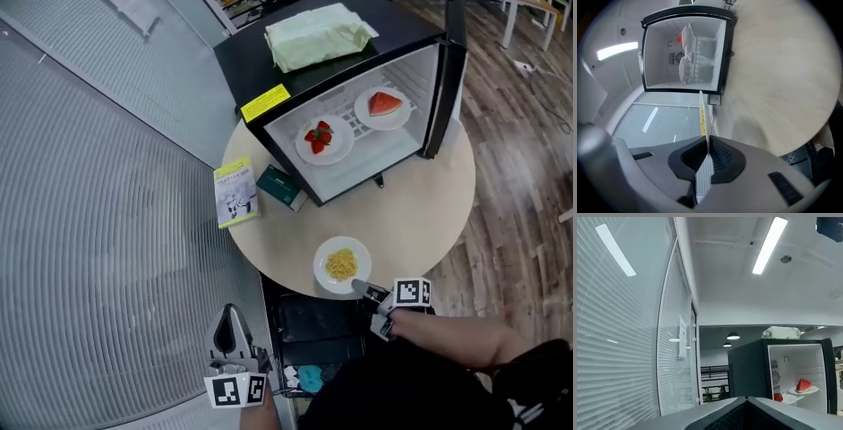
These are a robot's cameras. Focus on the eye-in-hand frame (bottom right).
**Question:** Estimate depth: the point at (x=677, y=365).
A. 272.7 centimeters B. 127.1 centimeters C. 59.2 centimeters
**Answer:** B. 127.1 centimeters

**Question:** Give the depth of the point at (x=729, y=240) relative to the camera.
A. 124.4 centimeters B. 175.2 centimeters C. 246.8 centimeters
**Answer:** C. 246.8 centimeters

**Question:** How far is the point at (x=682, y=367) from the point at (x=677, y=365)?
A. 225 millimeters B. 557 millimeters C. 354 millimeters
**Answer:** A. 225 millimeters

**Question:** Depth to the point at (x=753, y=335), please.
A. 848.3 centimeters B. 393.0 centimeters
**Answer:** B. 393.0 centimeters

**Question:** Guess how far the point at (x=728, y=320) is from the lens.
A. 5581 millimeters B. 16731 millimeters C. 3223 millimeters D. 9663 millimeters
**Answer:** C. 3223 millimeters

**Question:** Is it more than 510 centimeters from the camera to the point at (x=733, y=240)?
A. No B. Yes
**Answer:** A. No

